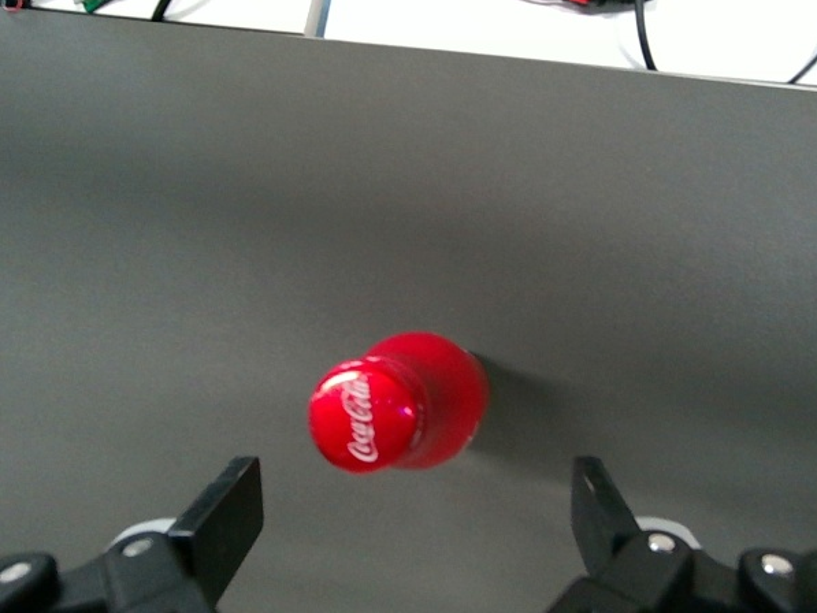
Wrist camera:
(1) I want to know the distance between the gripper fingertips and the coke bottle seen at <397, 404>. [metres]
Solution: Approximately 0.043 metres.
